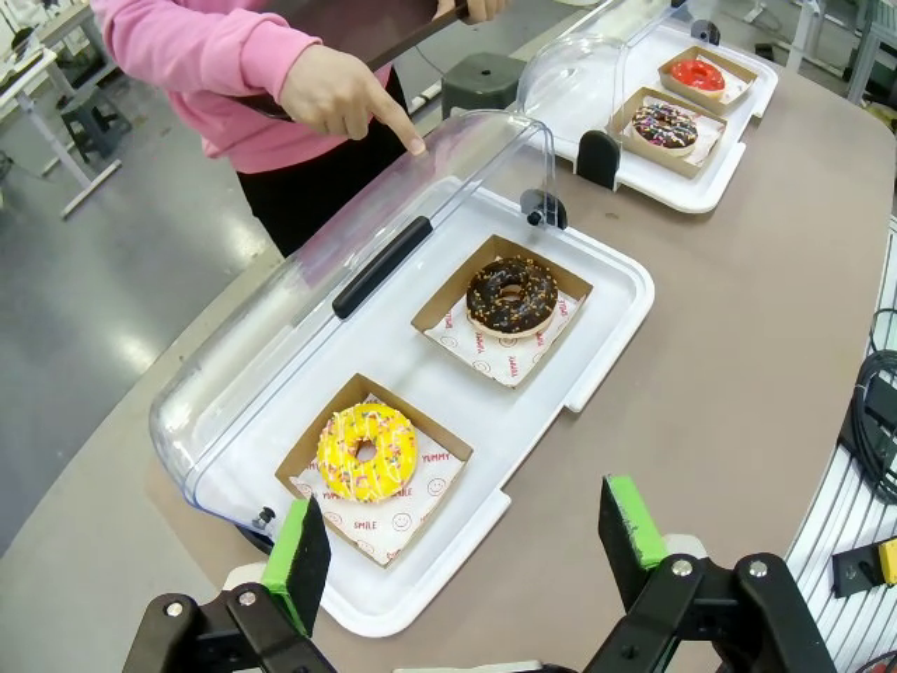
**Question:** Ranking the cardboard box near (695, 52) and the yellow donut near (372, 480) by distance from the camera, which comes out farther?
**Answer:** The cardboard box

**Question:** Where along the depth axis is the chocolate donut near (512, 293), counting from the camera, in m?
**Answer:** 0.517 m

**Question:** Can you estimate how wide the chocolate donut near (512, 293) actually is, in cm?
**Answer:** 9.1 cm

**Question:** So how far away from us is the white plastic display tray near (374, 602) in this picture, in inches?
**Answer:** 15.8 in

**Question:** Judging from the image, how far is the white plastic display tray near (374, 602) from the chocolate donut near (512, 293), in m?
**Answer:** 0.328 m

